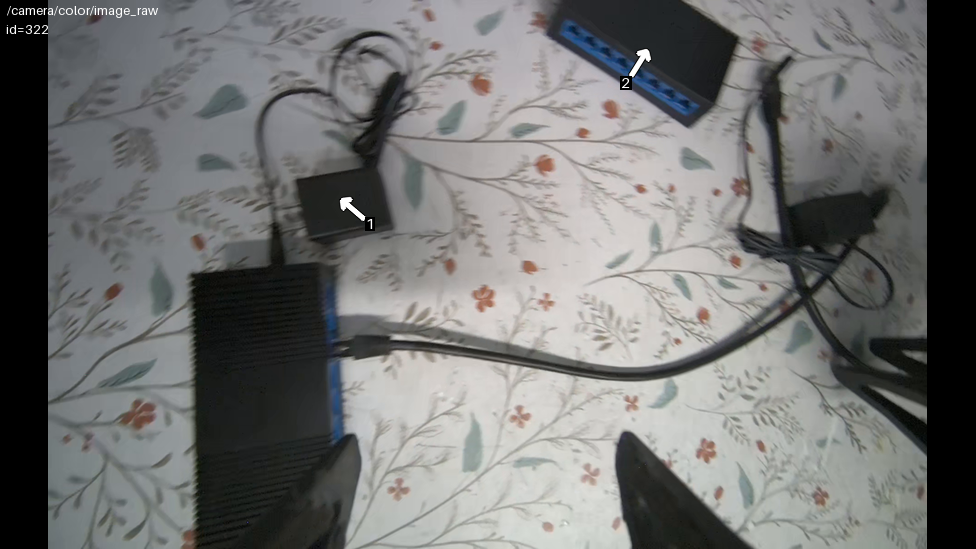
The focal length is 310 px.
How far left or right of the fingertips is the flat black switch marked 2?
12.1 cm right.
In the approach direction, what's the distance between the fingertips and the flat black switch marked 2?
Around 21.1 cm to go.
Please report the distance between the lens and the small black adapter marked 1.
Somewhere near 18.7 cm.
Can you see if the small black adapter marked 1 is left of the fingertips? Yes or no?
Yes.
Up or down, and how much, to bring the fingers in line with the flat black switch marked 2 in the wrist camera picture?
It's 12.3 cm up.
